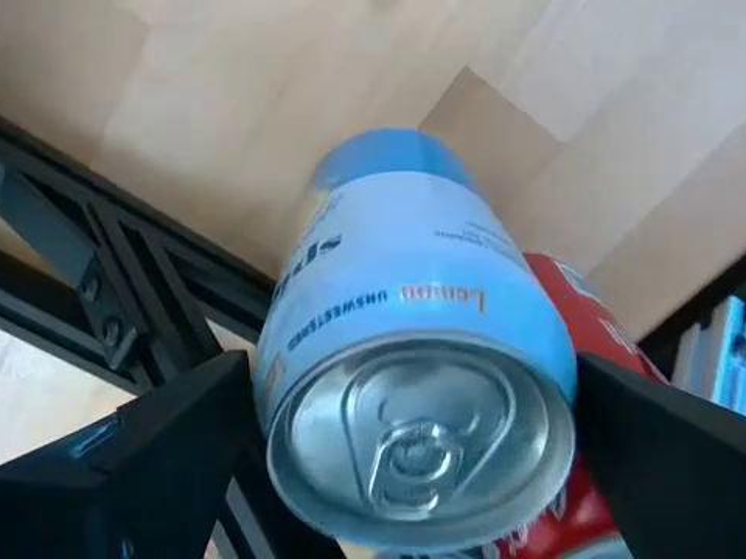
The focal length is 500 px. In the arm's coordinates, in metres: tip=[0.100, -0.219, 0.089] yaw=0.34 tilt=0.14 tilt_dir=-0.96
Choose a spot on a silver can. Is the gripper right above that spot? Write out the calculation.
Silver can: at (411, 390)
Spot straight below the gripper: (391, 371)
Offset right in the picture: about 0.001 m
Offset up in the picture: about 0.014 m, ignoring height (the point only appears below the landing spot because of the viewpoint)
Picture right, in the arm's axes = (cos(yaw), sin(yaw)) = (cos(0.34), sin(0.34)) = (0.943, 0.333)
Picture up, in the arm's axes = (-sin(yaw), cos(yaw)) = (-0.333, 0.943)
Move = offset right * picture right + offset up * picture up = 0.001 * (0.943, 0.333) + 0.014 * (-0.333, 0.943) = (-0.004, 0.014) m
Target = tip + move = (0.100, -0.219) + (-0.004, 0.014) = (0.096, -0.205) m
Distance to move = sqrt((-0.004)^2 + 0.014^2) = 0.015 m
Lined up (within 0.02 m)? 0.015 < 0.02, so yes
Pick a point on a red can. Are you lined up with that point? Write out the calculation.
Red can: at (588, 333)
Spot straight below the gripper: (391, 371)
Offset right in the picture: about 0.060 m
Offset up in the picture: about -0.011 m, ignoring height (the point only appears above the landing spot because of the viewpoint)
Picture right, in the arm's axes = (cos(yaw), sin(yaw)) = (cos(0.34), sin(0.34)) = (0.943, 0.333)
Picture up, in the arm's axes = (-sin(yaw), cos(yaw)) = (-0.333, 0.943)
Move = offset right * picture right + offset up * picture up = 0.060 * (0.943, 0.333) + (-0.011) * (-0.333, 0.943) = (0.060, 0.010) m
Target = tip + move = (0.100, -0.219) + (0.060, 0.010) = (0.160, -0.209) m
Distance to move = sqrt(0.060^2 + 0.010^2) = 0.061 m
Lined up (within 0.02 m)? 0.061 >= 0.02, so no
